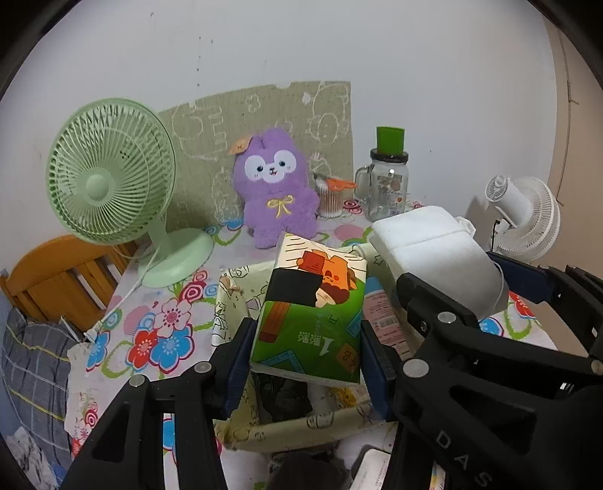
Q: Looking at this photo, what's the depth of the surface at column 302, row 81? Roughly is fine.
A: around 36 centimeters
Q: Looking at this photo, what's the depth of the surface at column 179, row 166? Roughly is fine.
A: around 41 centimeters
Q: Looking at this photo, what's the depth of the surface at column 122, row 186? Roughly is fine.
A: around 21 centimeters
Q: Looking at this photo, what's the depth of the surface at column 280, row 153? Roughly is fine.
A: around 38 centimeters
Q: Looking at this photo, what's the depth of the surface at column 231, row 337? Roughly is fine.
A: around 18 centimeters
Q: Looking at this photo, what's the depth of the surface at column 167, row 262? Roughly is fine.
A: around 37 centimeters
